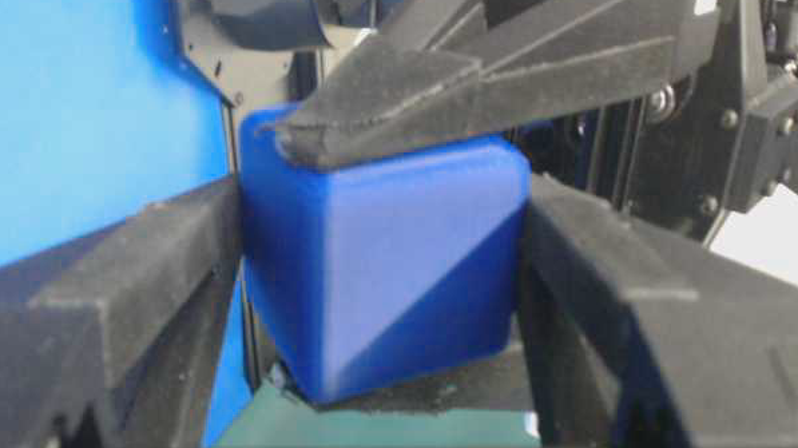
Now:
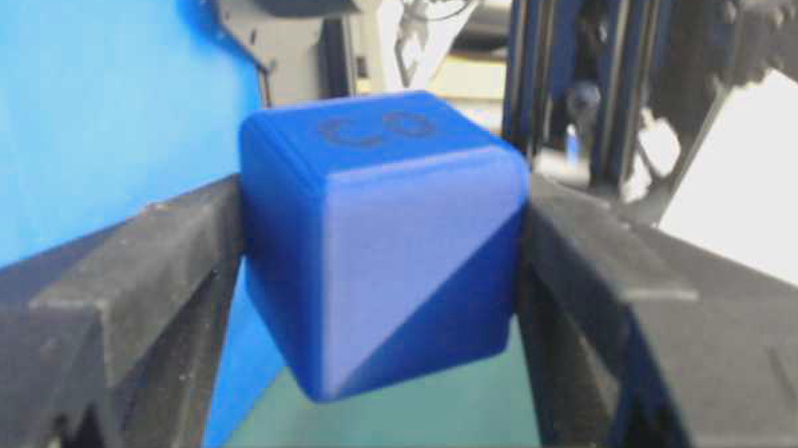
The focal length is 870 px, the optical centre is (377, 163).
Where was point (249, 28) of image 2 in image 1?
[214, 59]
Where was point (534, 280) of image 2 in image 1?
on the gripper
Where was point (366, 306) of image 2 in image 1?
moved
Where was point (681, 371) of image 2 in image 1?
on the gripper
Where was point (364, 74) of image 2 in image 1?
hidden
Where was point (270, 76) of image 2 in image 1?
[235, 110]
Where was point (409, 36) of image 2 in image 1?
hidden
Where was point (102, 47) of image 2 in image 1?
[52, 78]
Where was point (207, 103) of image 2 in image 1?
[167, 137]
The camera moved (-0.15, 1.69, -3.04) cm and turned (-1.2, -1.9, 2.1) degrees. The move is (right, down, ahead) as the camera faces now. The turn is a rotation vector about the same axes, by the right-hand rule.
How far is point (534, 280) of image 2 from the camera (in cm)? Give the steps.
In image 1: it moves with the camera, so can't triangulate
Estimated depth ≈ 14.4 cm
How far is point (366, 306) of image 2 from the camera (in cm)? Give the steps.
In image 1: it moved, so can't triangulate
Estimated depth ≈ 13.9 cm
